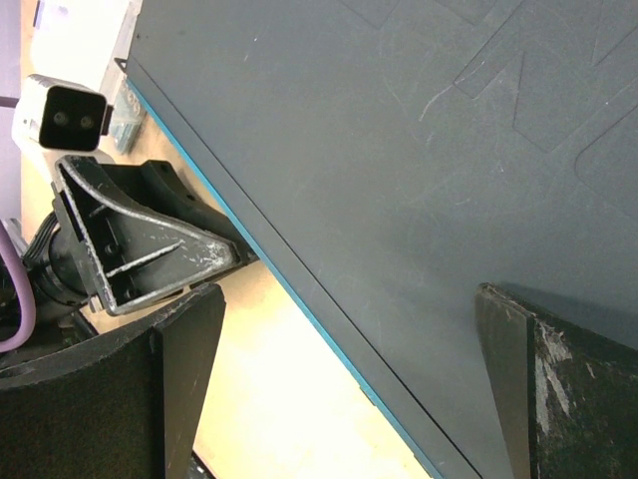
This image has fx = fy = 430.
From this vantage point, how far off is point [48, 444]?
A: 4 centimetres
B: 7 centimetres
B

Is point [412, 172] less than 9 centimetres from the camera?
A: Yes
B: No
B

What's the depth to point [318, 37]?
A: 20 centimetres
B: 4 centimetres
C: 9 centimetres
A

